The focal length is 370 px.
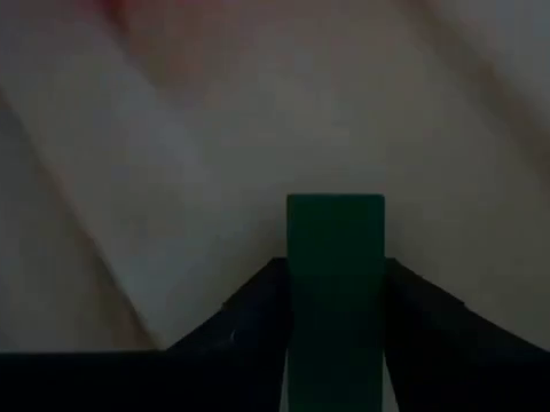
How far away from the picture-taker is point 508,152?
0.114 meters

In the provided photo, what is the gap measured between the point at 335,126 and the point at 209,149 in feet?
0.136

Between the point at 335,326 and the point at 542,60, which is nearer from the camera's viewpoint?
the point at 335,326

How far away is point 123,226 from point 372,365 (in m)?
0.088

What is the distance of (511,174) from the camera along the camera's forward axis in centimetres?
11.4

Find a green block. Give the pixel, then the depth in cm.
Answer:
[336,291], 8.9 cm

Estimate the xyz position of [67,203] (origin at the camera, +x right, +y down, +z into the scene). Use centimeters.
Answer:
(-6.8, -0.1, 12.6)

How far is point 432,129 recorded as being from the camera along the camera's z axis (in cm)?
11.7

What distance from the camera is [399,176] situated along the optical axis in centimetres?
11.7

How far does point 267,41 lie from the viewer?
0.123 metres

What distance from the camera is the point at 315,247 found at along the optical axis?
8.9cm

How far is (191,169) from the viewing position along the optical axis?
12.3 cm

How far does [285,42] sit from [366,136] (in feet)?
0.133

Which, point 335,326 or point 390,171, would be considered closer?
point 335,326

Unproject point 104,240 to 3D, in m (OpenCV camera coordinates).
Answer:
(-0.055, 0.011, 0.125)

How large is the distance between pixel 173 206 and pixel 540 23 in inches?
5.24

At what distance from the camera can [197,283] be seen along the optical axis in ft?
0.398
